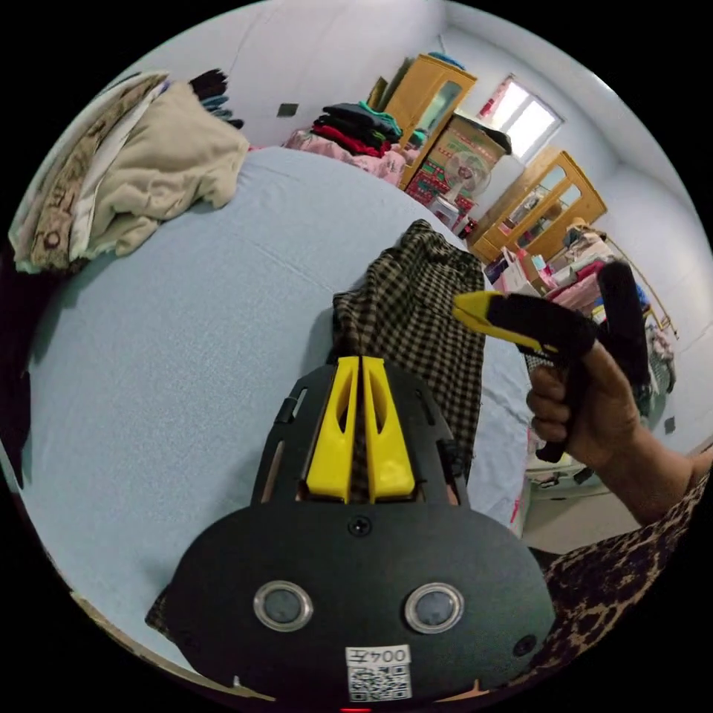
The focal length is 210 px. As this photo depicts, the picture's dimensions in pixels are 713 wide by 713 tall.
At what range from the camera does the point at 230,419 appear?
0.217 meters

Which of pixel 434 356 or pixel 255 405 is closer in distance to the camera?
pixel 255 405

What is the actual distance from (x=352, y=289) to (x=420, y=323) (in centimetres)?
13.8

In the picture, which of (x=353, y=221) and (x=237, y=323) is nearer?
(x=237, y=323)

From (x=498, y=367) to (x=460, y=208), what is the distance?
2.877m

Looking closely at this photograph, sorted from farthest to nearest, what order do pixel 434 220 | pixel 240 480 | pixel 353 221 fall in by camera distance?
1. pixel 434 220
2. pixel 353 221
3. pixel 240 480

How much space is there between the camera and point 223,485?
0.185m

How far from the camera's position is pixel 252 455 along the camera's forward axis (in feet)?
0.693

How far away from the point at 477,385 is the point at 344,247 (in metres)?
0.375

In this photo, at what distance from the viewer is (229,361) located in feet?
0.790

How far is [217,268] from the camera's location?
0.279 m

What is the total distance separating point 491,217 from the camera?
8.025 ft

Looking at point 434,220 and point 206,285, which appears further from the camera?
point 434,220

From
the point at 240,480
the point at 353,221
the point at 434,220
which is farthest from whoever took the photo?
the point at 434,220

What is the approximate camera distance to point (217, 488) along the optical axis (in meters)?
0.181

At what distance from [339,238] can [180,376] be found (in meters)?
0.387

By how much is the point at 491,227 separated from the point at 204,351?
365.9cm

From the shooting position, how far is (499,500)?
0.981 ft

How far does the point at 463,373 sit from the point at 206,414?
1.321 feet

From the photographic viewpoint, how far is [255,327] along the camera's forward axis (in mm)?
270

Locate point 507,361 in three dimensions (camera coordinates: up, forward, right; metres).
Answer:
(0.008, 0.456, 0.374)

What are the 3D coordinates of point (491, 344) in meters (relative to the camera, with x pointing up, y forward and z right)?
(0.049, 0.453, 0.320)

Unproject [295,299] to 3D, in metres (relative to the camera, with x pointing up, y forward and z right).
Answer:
(0.100, 0.308, -0.101)
